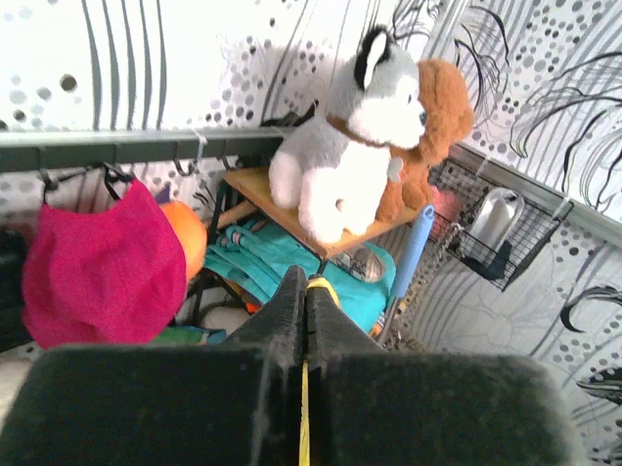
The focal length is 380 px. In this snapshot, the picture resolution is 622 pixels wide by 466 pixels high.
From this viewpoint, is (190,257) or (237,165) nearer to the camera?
(190,257)

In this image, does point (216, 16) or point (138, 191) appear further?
point (216, 16)

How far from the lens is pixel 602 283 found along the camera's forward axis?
67.3 cm

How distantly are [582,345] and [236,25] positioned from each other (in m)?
0.81

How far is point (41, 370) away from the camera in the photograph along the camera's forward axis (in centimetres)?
3.3

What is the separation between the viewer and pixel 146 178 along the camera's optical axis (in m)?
0.50

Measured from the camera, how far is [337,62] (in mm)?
625

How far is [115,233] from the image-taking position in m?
0.37

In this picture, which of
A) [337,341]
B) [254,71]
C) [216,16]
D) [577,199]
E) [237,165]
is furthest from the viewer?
[577,199]

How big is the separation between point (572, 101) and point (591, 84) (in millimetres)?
33

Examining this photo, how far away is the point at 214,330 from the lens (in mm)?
663

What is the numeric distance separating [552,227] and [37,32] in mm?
795

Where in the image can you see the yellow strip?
(304, 408)

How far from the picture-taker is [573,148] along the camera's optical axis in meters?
0.66

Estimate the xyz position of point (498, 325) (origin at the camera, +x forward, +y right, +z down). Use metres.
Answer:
(0.823, 0.411, 0.204)

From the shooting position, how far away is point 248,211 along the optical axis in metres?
0.64

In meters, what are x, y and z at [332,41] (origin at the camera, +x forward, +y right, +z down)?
(0.589, 0.032, -0.297)

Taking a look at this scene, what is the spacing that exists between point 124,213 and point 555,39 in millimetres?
736
